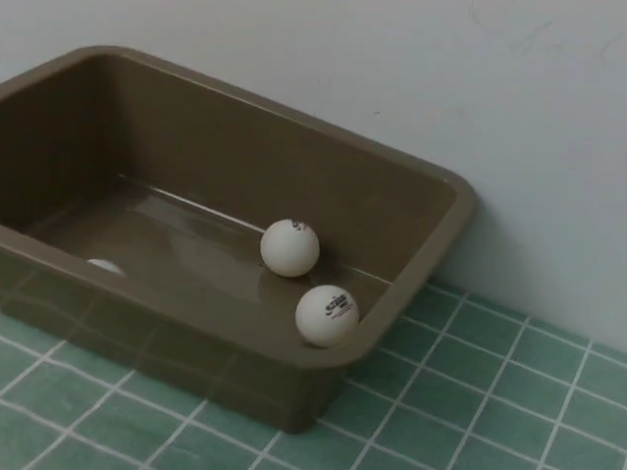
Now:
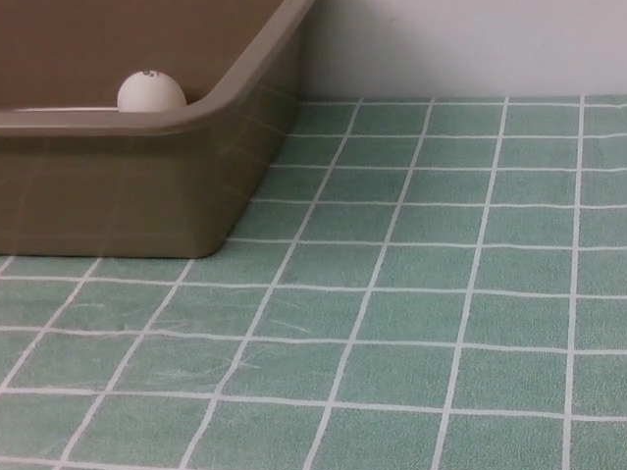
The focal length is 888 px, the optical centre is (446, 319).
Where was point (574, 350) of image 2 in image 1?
out of view
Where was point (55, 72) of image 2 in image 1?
[217, 181]
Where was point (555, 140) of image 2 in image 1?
[619, 410]
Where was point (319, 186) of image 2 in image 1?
[405, 385]
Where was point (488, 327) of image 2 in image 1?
out of view
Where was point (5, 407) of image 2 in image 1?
out of view
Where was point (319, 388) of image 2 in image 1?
out of view
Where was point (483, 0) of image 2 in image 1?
[601, 264]
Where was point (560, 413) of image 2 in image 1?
out of view
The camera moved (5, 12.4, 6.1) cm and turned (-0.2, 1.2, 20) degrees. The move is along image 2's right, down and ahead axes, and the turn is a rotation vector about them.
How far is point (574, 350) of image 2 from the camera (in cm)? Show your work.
Same point in image 1: out of view, so can't triangulate
Estimated depth ~ 37.9 cm
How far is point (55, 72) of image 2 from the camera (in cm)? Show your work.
Same point in image 1: (217, 181)
Lens distortion: small
With the camera's turn undone = (217, 181) rotated by (0.2, -1.2, -20) degrees = (163, 267)
Shift in y = 267 - 72 = 195 px
Pixels from centre = 267 - 319 = -52 px
Depth = (focal length * move down - pixels from centre * move ahead) / shift = (888 * 12.4 - (-52) * 6.1) / 195 = (11011.2 - (-317.2)) / 195 = 11328.4 / 195 = 58.1 cm
